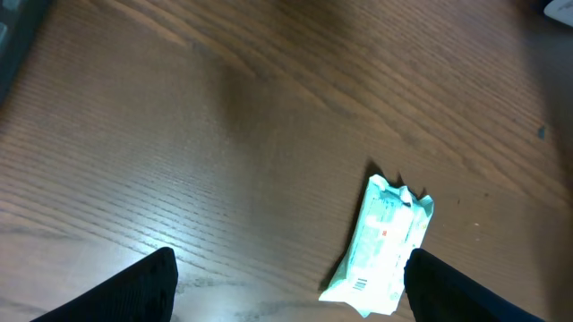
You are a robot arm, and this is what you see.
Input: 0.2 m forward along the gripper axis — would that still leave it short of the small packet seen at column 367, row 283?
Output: nope
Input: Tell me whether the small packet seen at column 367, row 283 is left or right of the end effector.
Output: right
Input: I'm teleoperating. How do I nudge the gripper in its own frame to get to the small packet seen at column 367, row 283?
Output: 0.075 m to the right; 0.153 m down; 0.126 m forward
